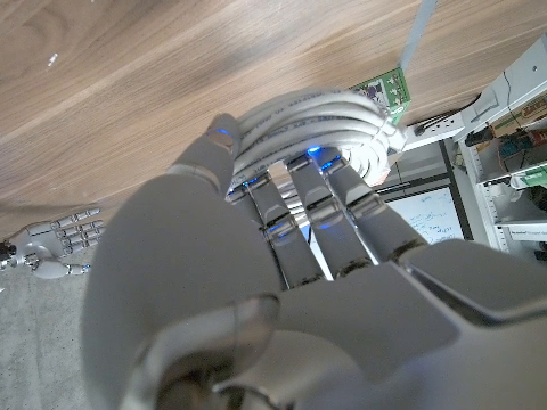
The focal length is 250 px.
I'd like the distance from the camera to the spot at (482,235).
Approx. 2.11 m

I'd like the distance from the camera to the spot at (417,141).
Approx. 0.72 m

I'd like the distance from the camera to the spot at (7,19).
Approx. 0.18 m

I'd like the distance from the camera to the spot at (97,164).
Approx. 0.43 m

